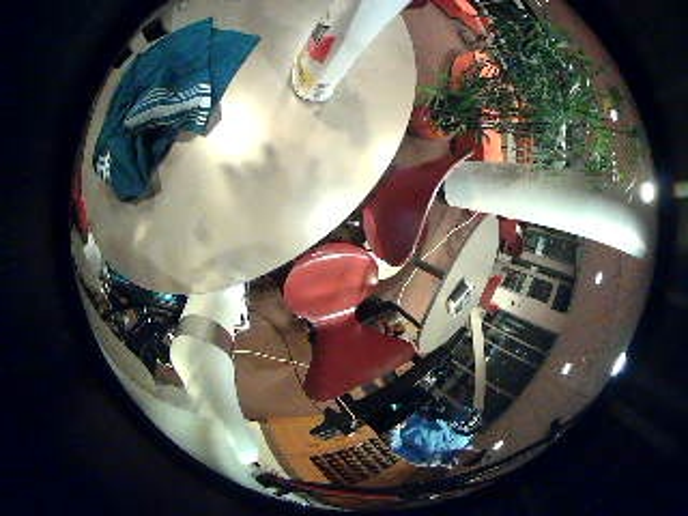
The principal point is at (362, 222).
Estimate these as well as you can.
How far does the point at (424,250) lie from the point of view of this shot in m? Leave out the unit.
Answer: 2.21
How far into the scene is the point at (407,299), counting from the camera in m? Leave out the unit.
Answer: 2.22
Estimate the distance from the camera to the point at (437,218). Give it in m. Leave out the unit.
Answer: 2.23
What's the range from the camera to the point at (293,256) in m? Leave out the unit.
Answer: 0.25
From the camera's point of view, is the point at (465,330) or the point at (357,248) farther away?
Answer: point at (465,330)
